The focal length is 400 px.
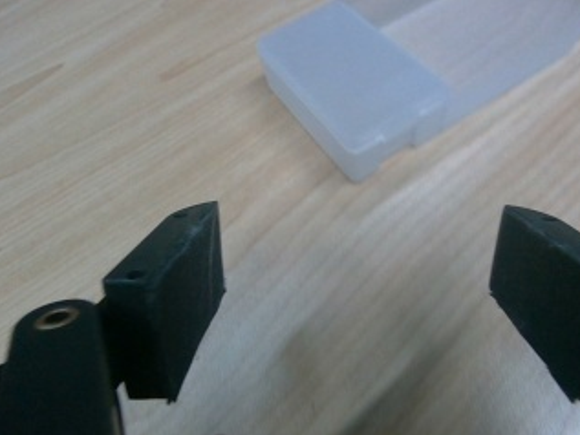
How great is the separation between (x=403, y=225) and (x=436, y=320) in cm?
3.5

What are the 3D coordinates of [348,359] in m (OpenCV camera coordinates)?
(0.018, 0.044, 0.121)

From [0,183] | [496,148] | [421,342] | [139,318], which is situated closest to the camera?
[139,318]

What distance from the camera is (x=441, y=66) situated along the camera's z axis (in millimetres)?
171

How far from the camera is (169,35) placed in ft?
0.711

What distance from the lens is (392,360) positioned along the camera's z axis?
11.8 centimetres

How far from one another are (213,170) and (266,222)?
0.114 feet

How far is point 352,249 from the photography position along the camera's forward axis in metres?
0.138

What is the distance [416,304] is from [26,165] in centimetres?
17.9

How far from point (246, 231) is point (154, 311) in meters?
0.083

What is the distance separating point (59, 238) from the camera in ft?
0.540

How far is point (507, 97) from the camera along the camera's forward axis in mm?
157

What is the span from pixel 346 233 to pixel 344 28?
84 millimetres

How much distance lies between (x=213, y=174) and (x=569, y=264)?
0.427ft

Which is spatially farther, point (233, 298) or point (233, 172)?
point (233, 172)

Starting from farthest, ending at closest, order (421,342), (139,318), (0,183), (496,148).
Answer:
1. (0,183)
2. (496,148)
3. (421,342)
4. (139,318)

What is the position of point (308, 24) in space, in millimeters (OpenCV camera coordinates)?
(8, -80, 164)

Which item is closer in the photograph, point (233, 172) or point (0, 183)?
point (233, 172)

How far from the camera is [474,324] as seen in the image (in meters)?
0.119

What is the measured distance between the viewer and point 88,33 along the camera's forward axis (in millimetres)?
231

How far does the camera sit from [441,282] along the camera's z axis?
127mm

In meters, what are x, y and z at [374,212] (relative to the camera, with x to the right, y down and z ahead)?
(0.031, -0.002, 0.143)
